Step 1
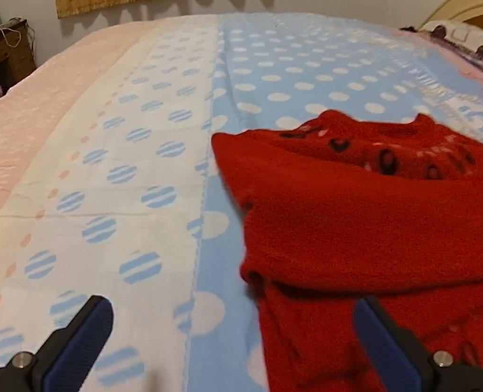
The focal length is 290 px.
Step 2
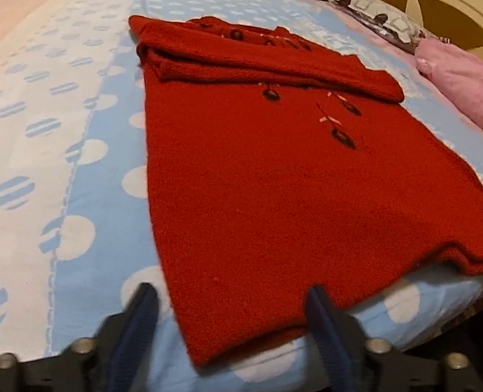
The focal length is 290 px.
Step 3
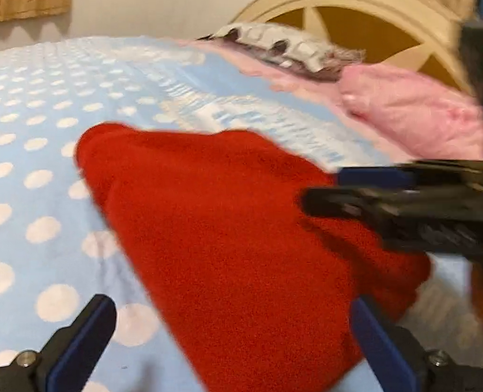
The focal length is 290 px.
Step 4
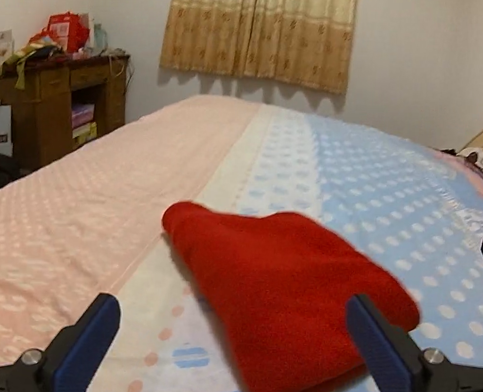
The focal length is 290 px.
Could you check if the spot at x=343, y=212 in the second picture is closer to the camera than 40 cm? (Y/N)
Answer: Y
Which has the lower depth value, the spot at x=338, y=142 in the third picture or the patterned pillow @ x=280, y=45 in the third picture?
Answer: the spot at x=338, y=142 in the third picture
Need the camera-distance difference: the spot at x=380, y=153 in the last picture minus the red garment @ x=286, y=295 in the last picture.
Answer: approximately 79.7 cm
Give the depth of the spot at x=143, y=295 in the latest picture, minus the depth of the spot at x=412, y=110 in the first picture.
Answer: -9.6 cm
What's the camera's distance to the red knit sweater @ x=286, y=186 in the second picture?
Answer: approximately 17.6 cm
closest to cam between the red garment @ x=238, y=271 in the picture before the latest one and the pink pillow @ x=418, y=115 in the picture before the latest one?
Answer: the red garment
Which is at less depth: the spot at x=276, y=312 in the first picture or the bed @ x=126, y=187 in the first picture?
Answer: the spot at x=276, y=312 in the first picture
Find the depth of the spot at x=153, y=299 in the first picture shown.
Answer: approximately 16.8 cm
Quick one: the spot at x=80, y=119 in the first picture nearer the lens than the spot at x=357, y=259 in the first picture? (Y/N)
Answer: N
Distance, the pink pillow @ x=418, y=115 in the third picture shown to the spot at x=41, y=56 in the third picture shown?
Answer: approximately 103.4 cm
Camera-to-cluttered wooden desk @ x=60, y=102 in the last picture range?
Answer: approximately 147.1 cm
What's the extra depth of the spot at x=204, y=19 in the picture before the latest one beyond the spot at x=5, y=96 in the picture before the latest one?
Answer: approximately 143.4 cm
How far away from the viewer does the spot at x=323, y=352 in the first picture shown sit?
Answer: approximately 12.4 cm
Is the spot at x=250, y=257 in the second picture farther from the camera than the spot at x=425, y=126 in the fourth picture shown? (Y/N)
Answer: N
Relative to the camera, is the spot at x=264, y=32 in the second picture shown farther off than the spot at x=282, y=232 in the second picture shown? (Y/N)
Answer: Y
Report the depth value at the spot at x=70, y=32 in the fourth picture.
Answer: approximately 169.6 cm
